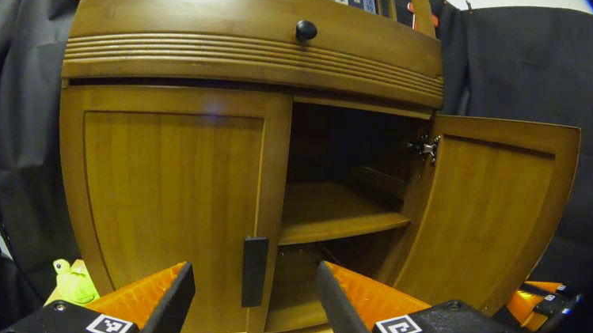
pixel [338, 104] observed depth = 295 mm
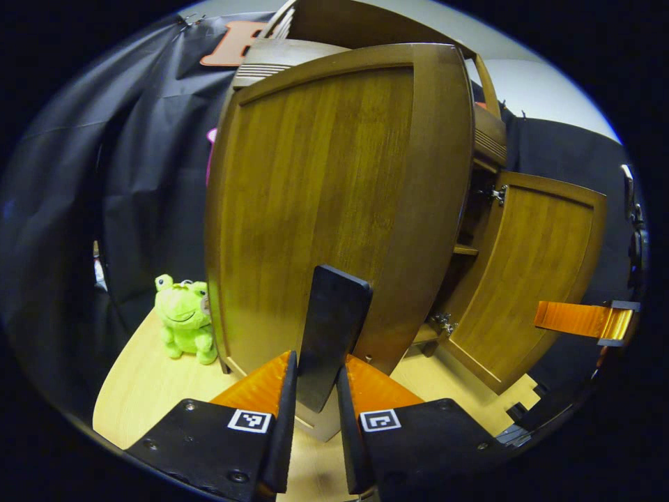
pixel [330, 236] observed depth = 133 mm
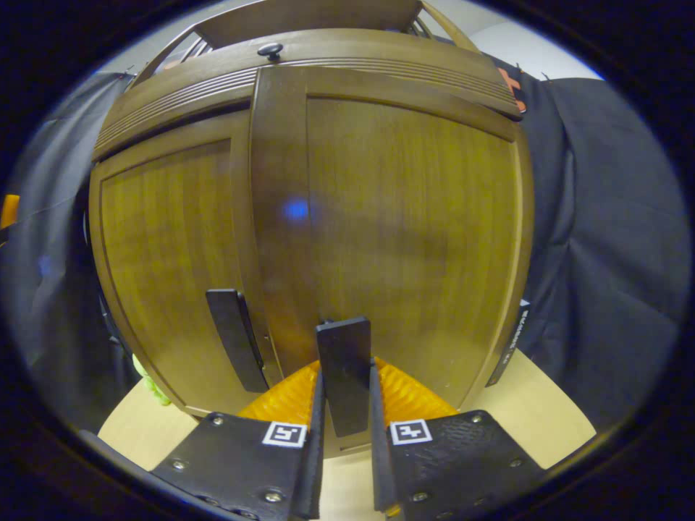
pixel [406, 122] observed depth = 122 mm
